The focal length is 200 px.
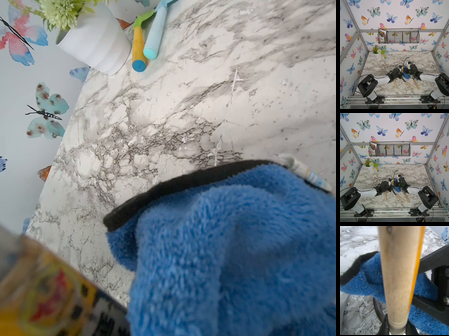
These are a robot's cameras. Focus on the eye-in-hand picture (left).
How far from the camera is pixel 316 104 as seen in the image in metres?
0.167

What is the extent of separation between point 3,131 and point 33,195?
176 mm

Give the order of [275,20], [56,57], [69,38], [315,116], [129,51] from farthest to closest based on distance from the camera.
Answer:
[56,57], [129,51], [69,38], [275,20], [315,116]

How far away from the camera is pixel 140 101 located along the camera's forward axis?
1.201ft

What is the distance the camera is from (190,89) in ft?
0.938

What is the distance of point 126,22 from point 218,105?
48.0 cm

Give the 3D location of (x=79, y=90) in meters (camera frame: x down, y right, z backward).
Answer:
(-0.232, -0.283, -0.666)

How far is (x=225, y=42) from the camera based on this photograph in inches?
10.55

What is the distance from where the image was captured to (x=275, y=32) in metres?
0.220

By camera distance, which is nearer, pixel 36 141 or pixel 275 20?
pixel 275 20

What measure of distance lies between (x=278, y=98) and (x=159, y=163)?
160 millimetres

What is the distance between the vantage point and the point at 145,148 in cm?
31.2

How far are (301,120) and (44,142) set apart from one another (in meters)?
0.652

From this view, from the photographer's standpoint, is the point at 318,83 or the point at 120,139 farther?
the point at 120,139

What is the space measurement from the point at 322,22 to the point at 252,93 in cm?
8.6

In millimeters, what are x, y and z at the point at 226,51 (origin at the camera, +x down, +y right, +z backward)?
(-142, 79, -260)

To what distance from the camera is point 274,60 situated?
0.687ft

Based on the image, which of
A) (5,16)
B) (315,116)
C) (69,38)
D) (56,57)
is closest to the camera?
(315,116)

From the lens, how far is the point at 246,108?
0.698 ft

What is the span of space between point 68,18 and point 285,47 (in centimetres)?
35.0

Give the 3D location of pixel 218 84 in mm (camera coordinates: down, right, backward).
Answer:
(-99, 66, -252)

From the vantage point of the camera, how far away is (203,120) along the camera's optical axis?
250mm

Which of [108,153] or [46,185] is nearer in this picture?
[108,153]
